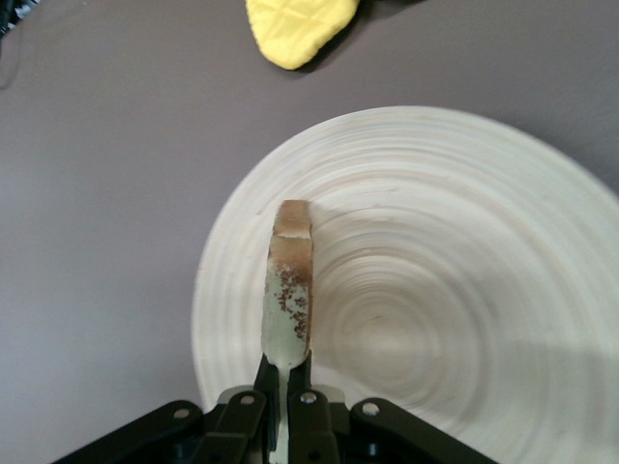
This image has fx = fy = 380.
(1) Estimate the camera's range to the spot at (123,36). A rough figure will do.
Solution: It's about 43 cm away.
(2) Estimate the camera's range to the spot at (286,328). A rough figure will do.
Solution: It's about 14 cm away.
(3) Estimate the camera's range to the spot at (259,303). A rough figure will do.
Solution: It's about 29 cm away.
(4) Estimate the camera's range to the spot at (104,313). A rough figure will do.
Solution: It's about 46 cm away.
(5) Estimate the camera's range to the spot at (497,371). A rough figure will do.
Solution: It's about 20 cm away.
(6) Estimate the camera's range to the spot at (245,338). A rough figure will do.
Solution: It's about 29 cm away.
